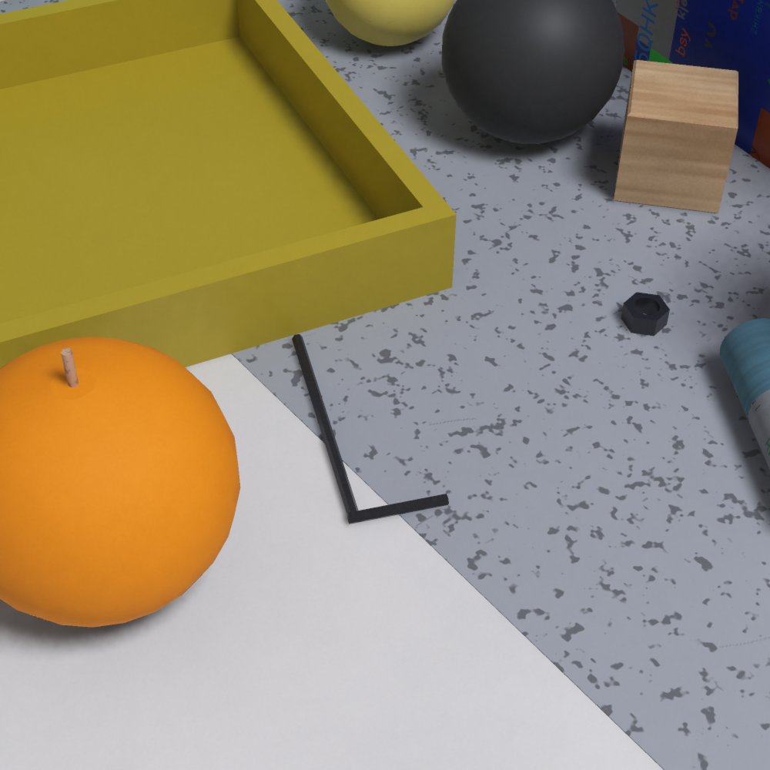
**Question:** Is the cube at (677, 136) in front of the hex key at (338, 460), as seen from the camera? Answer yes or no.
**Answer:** no

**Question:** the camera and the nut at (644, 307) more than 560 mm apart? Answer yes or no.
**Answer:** no

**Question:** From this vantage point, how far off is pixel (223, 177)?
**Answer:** About 479 mm from the camera.

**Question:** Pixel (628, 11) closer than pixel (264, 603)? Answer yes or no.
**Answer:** no

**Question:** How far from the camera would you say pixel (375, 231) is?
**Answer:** Its depth is about 412 mm.

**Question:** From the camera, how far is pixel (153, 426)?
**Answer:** I'd say 307 mm.

